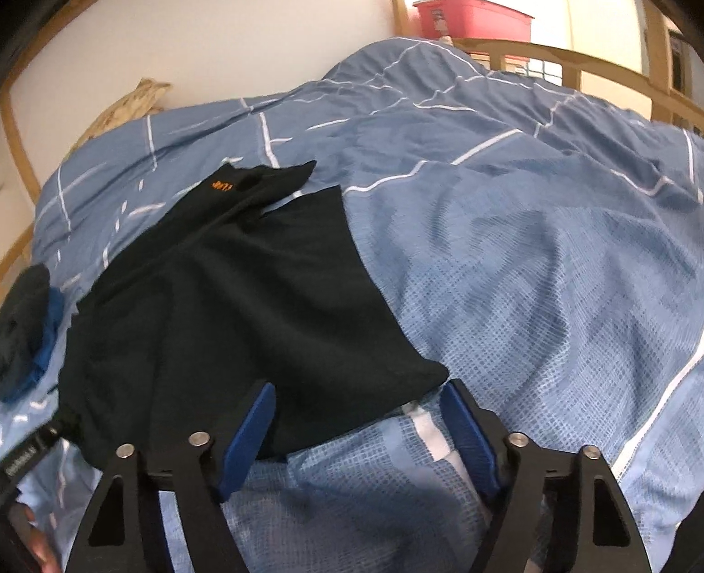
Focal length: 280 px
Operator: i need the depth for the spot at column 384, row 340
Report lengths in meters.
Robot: It's about 0.139 m away.
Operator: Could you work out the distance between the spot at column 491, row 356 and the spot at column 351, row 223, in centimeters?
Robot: approx 15.2 cm
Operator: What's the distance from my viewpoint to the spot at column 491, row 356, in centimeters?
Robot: The depth is 11.2 cm.
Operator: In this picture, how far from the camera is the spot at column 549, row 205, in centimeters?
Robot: Looks like 15.8 cm.
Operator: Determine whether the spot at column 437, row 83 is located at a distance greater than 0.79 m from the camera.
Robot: Nope
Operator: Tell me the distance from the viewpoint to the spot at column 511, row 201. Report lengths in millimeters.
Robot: Around 180 mm.
